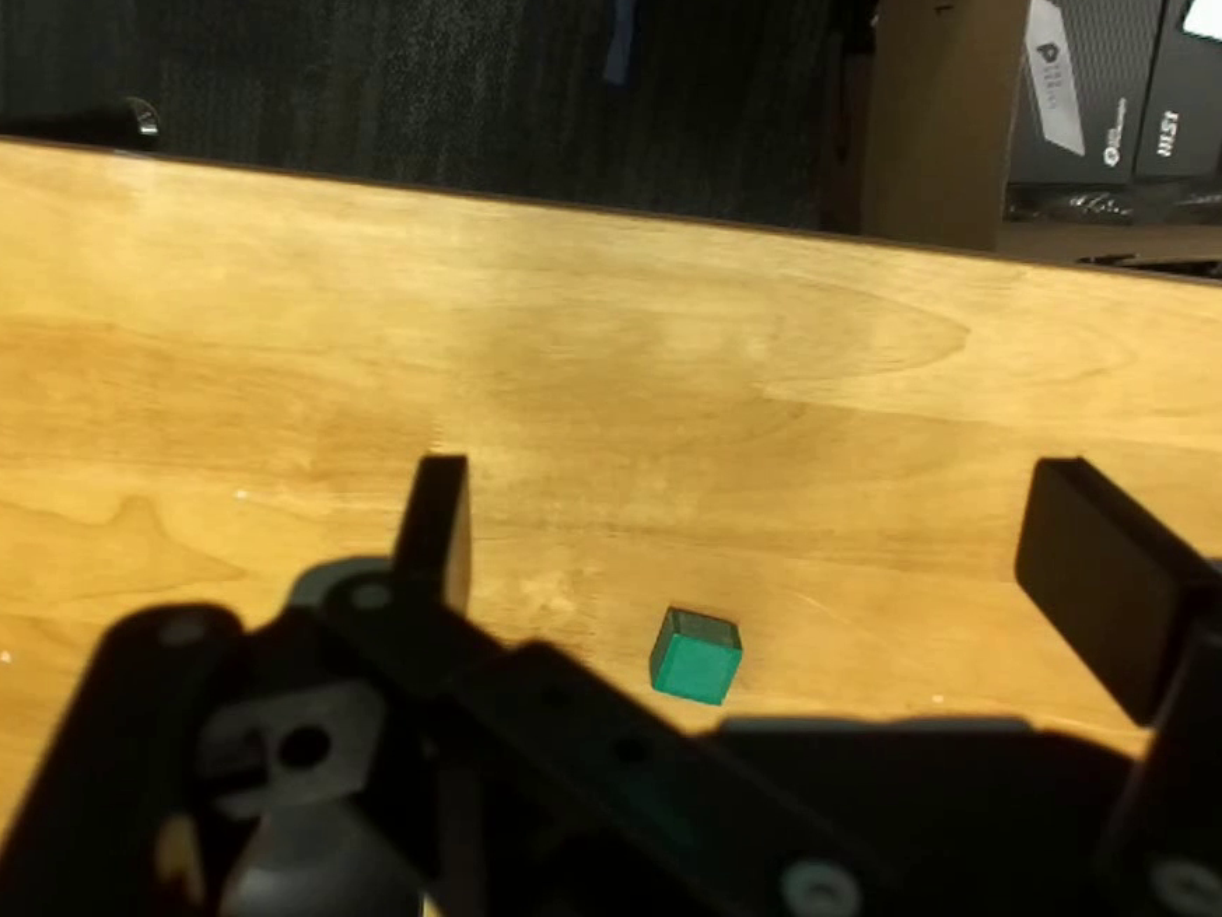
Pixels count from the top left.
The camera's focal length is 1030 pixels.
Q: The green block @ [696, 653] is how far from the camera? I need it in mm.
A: 477 mm
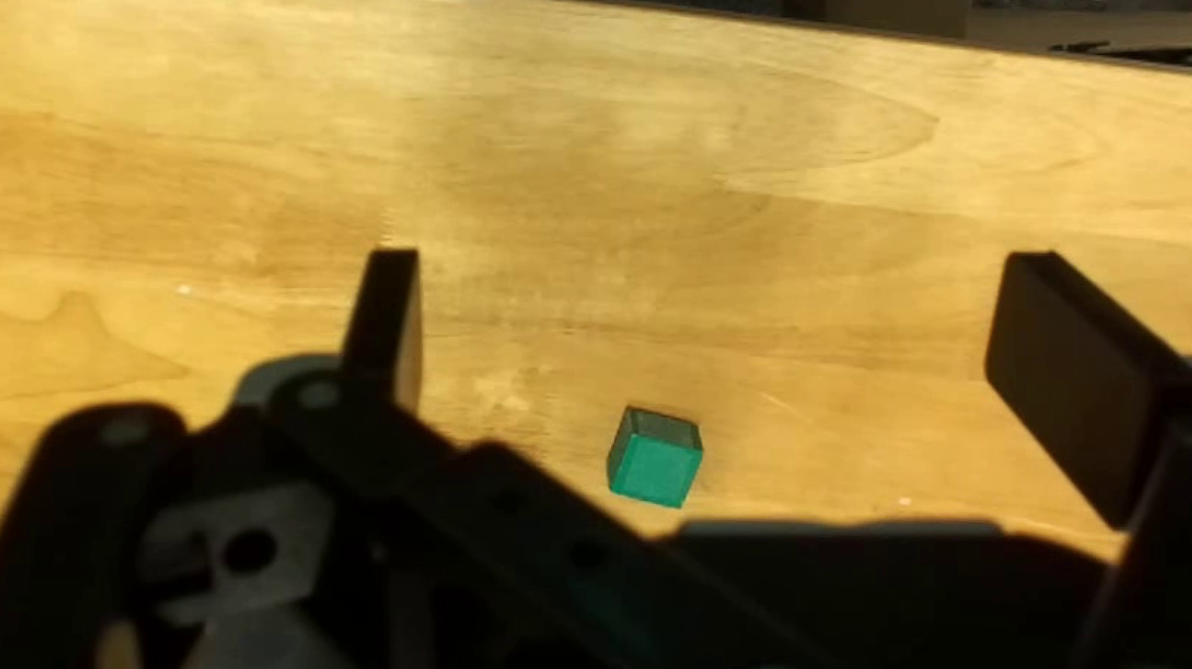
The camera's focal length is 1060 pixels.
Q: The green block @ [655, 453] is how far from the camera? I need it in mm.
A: 477 mm
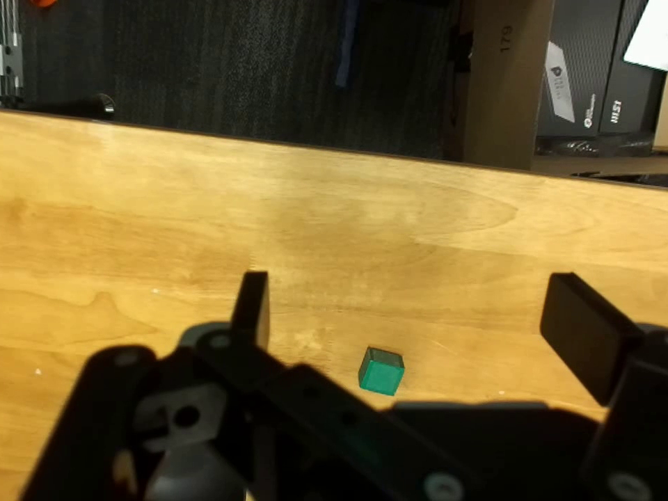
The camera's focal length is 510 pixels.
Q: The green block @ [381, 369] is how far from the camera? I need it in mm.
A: 477 mm
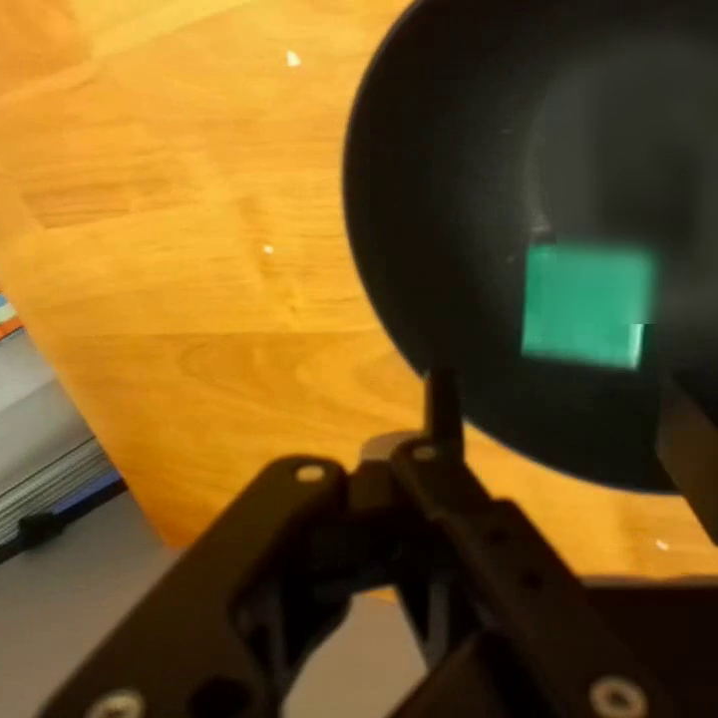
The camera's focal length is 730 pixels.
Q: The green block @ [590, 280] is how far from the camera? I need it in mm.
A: 280 mm
